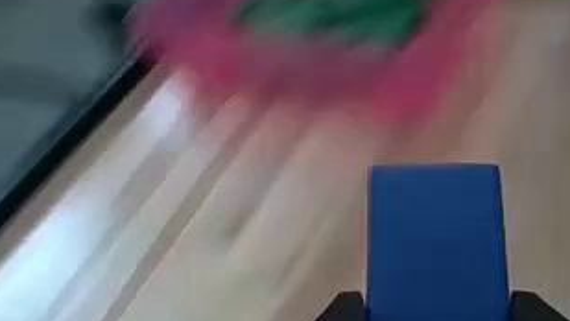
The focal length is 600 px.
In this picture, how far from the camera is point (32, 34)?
about 266.6 cm
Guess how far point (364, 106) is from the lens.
about 42.2 cm
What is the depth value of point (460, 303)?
about 9.2 cm
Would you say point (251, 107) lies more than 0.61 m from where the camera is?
no
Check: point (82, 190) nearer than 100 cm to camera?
yes
